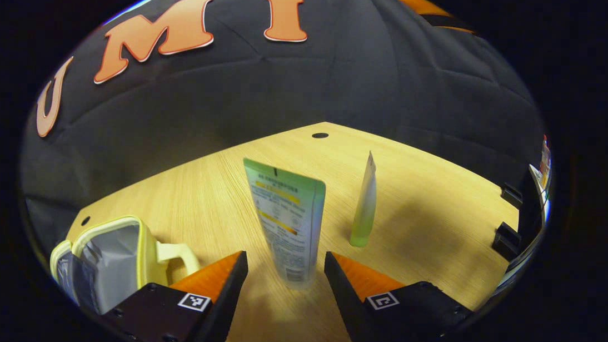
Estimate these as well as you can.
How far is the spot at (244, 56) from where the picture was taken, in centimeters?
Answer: Looks like 39.0 cm.
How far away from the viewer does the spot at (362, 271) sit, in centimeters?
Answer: 9.6 cm from the camera.
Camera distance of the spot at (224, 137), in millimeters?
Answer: Estimated at 491 mm.
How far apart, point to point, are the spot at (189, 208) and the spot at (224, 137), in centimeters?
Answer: Estimated: 30.4 cm.
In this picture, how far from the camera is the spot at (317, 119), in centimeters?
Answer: Its depth is about 63.9 cm.
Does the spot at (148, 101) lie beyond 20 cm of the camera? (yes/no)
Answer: yes
